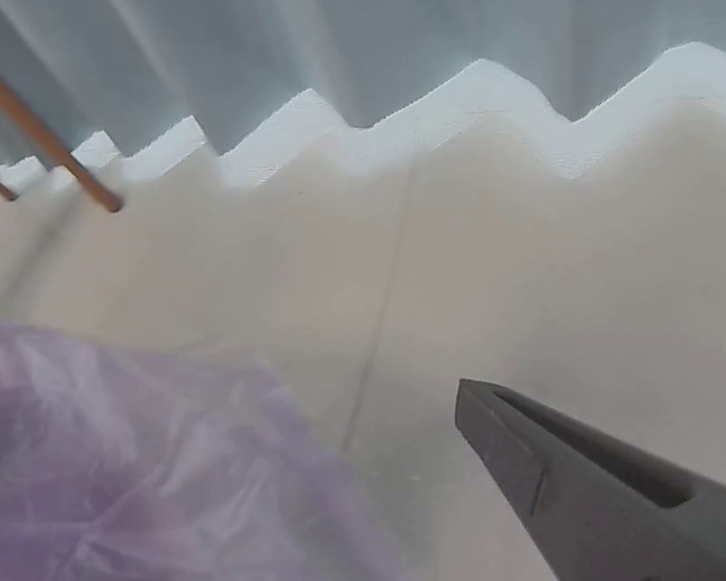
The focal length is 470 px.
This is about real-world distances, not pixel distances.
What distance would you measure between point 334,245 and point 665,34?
0.36 metres

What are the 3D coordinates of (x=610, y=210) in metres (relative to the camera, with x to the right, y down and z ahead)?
(0.205, -0.057, 0.372)

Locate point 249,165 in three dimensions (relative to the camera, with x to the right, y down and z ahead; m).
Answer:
(-0.135, -0.149, 0.538)

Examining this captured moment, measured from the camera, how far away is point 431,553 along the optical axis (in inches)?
11.44

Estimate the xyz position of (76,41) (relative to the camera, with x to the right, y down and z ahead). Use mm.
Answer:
(-351, -300, 444)

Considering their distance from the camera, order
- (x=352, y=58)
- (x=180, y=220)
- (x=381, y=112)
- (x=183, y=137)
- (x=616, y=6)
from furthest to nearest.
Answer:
(x=183, y=137) > (x=180, y=220) > (x=381, y=112) > (x=352, y=58) > (x=616, y=6)

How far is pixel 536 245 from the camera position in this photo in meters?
0.38

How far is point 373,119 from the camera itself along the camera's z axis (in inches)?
17.57

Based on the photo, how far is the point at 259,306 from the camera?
1.400 ft

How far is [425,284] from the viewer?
39.1cm

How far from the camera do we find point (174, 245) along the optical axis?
1.649ft

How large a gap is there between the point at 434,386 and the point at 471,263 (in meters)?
0.10

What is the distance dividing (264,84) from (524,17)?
290 millimetres

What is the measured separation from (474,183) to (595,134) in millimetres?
125

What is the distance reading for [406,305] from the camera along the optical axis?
1.271 feet

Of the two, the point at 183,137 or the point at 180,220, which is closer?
the point at 180,220

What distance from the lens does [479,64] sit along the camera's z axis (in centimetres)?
44.9

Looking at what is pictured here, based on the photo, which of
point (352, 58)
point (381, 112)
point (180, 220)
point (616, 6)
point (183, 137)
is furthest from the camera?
point (183, 137)

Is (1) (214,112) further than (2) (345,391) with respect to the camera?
Yes

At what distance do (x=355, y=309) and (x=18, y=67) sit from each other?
0.60 m

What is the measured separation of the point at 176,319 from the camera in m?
0.45

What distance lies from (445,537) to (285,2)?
17.15 inches

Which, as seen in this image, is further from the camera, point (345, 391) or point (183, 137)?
point (183, 137)
